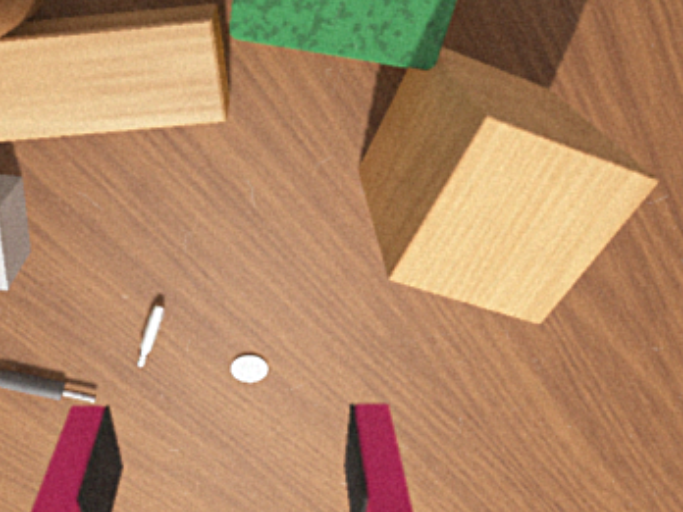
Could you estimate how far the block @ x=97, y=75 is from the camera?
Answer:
18.2cm
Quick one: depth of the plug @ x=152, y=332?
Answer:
27.5cm
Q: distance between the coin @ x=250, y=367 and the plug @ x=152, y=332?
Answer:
5.7cm
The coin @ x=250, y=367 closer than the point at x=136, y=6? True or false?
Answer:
False
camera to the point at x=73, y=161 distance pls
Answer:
22.4cm
